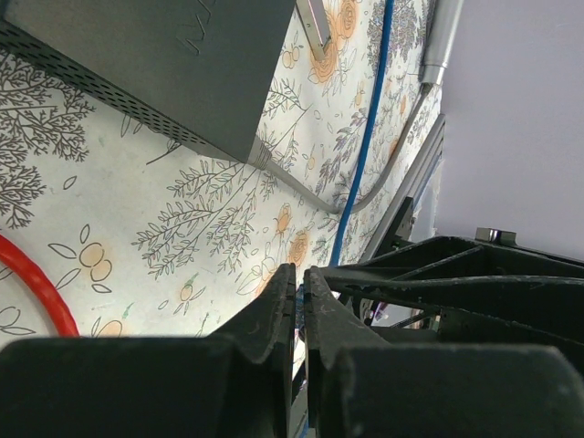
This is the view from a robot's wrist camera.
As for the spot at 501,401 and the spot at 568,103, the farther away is the spot at 568,103.
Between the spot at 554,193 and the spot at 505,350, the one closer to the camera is the spot at 505,350.
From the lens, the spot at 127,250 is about 0.159 m away.
